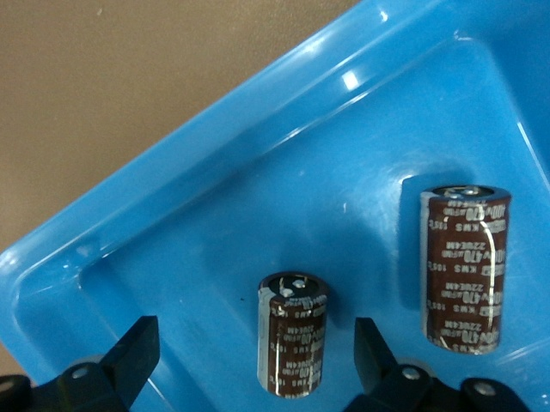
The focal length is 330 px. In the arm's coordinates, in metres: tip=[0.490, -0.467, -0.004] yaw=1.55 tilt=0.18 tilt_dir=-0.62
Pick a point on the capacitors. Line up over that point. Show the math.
Capacitors: at (295, 332)
Where the gripper would land: (257, 332)
Error right in the picture ≈ 0.020 m
Error up in the picture ≈ 0.020 m
Picture right, in the arm's axes = (cos(yaw), sin(yaw)) = (cos(1.55), sin(1.55)) = (0.021, 1.000)
Picture up, in the arm's axes = (-sin(yaw), cos(yaw)) = (-1.000, 0.021)
Move = error right × picture right + error up × picture up = 0.020 × (0.021, 1.000) + 0.020 × (-1.000, 0.021) = (-0.020, 0.020) m
New position = tip + move = (0.490, -0.467) + (-0.020, 0.020) = (0.470, -0.447) m
Distance to move = √((-0.020)² + 0.020²) = 0.028 m
Lined up before moving (within 0.02 m)? 0.028 ≥ 0.02, so no
